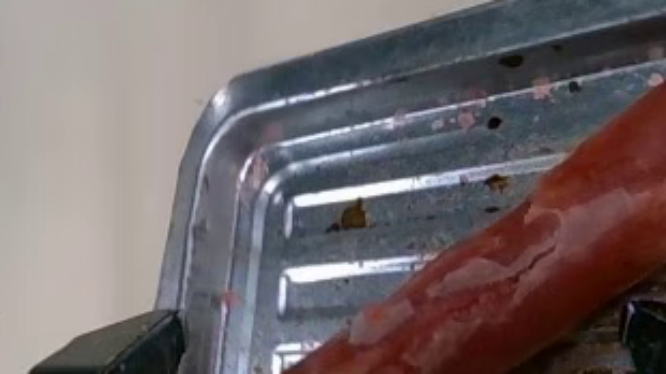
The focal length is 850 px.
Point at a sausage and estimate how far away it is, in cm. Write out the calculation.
Pixel: (662, 177)
Opposite edges: (428, 265), (506, 370)
Apparent size = sqrt((506 - 428)^2 + (370 - 265)^2) = 131 px
Physical size: about 1.6 cm
Distance = focal length * physical size / apparent size = 850 * 1.6 / 131 = 10.4 cm
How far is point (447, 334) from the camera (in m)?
0.103
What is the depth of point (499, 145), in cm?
12.0
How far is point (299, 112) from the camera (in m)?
0.138
